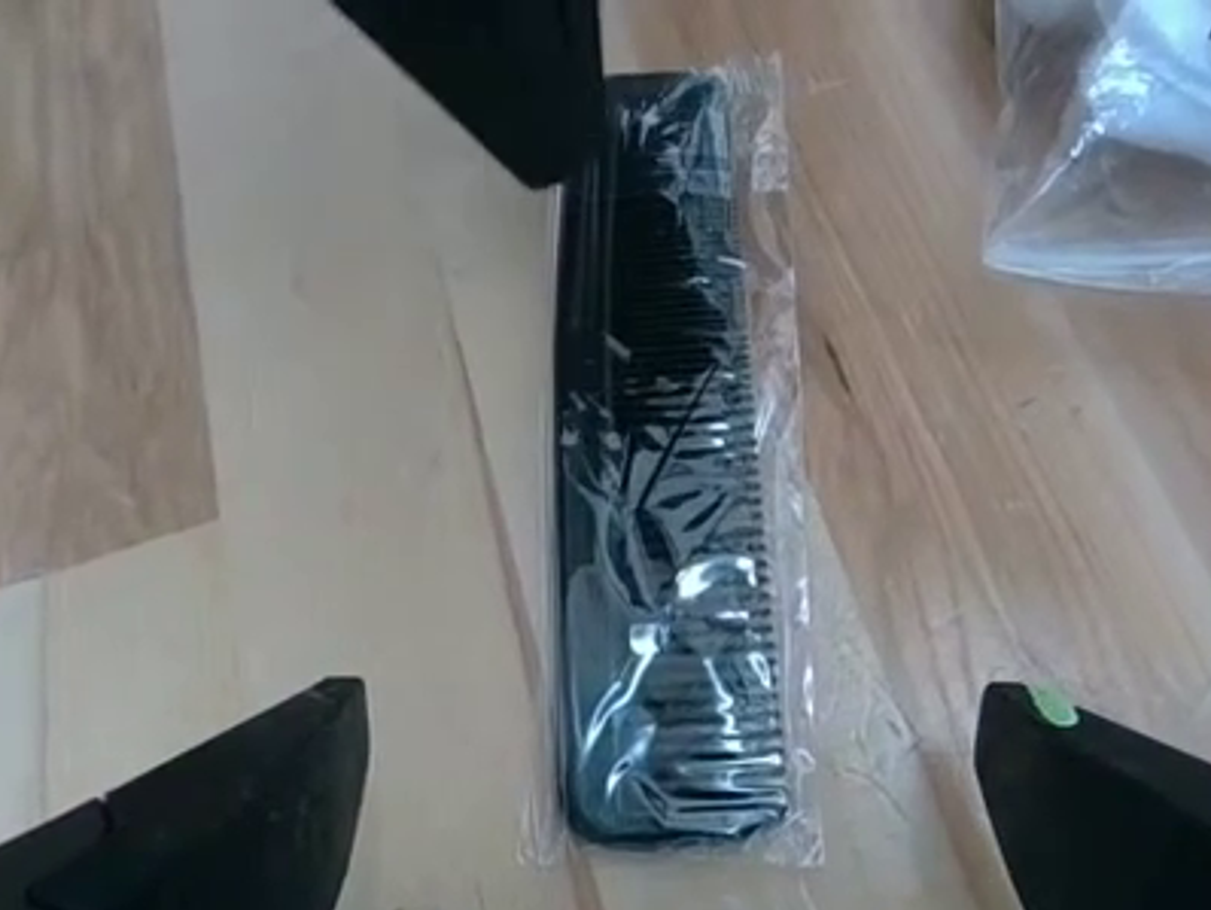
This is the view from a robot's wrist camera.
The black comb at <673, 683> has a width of 3 cm.
